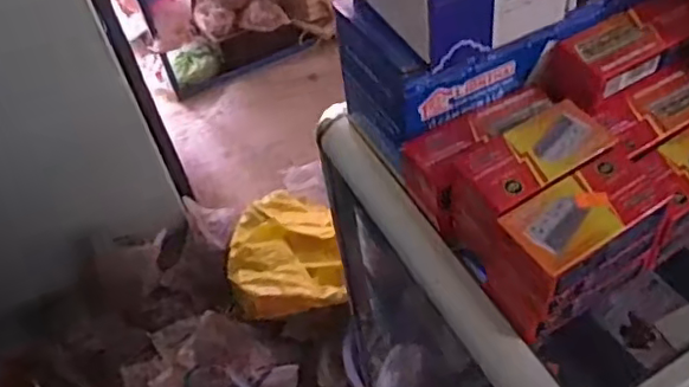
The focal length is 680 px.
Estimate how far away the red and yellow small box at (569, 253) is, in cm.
47.5
